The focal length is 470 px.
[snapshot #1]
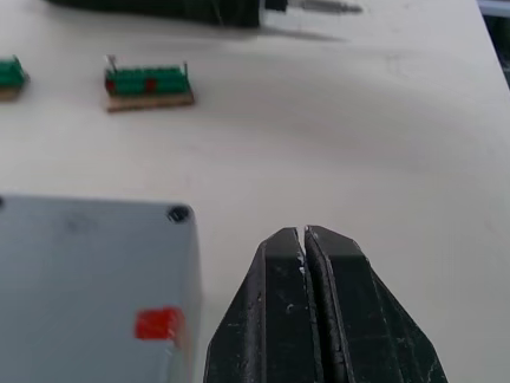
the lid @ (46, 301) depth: 129mm.
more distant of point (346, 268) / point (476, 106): Point (476, 106).
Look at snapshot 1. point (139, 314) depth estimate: 127mm.
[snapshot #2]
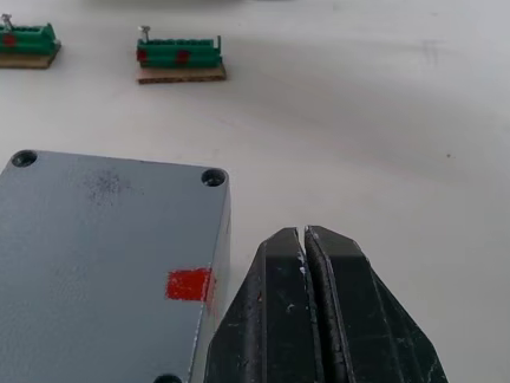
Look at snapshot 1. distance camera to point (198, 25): 334mm.
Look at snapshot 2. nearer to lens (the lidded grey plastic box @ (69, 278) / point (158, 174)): The lidded grey plastic box @ (69, 278).
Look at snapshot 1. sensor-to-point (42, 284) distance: 133mm.
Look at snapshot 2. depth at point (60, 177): 145mm.
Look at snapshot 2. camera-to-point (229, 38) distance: 298mm.
